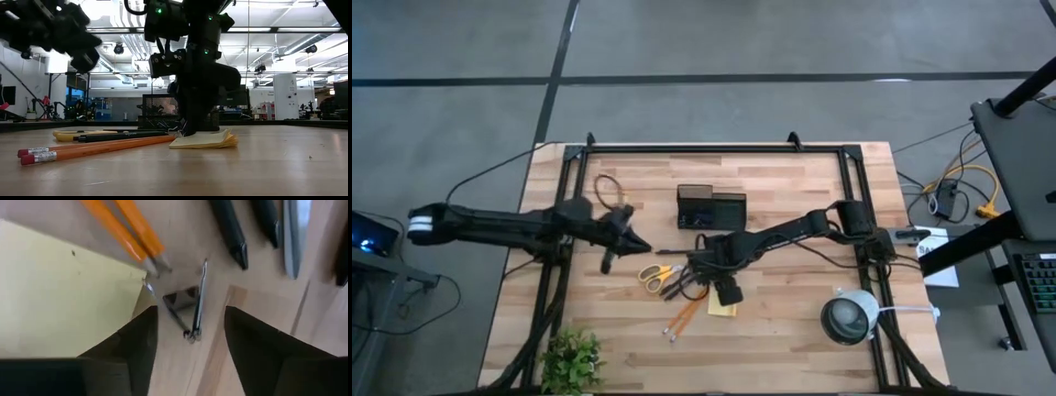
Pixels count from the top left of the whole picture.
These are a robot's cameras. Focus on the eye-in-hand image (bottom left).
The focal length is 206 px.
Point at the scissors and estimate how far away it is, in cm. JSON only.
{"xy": [292, 223], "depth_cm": 10.7}
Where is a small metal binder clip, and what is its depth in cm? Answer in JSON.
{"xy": [186, 311], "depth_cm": 11.4}
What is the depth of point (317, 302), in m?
0.118
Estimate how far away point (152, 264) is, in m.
0.108
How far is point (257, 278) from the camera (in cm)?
11.3
